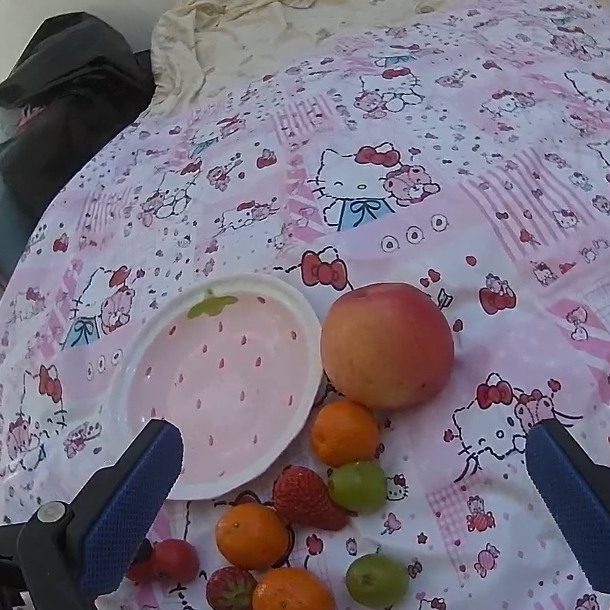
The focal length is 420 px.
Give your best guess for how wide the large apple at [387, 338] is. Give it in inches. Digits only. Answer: 3.1
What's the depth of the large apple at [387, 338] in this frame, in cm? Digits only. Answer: 23.0
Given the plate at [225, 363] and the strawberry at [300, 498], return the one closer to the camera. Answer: strawberry
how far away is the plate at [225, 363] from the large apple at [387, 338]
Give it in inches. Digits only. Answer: 6.6
